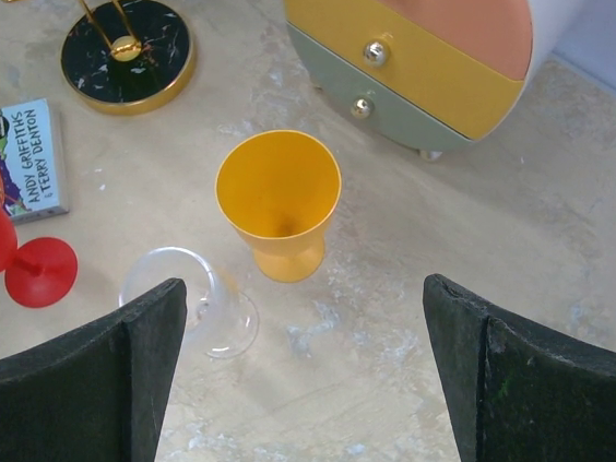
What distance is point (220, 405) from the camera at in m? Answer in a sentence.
The depth at point (220, 405) is 0.401 metres.
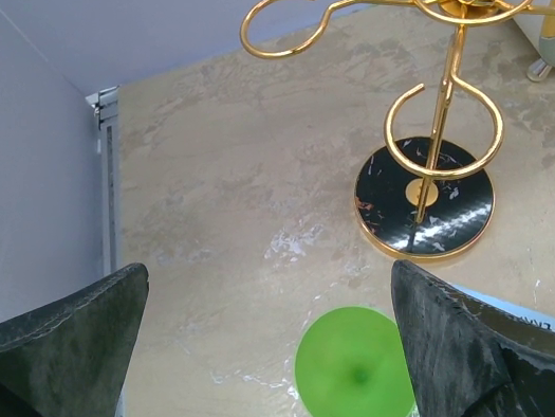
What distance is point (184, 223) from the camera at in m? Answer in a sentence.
The depth at point (184, 223) is 0.539 metres.
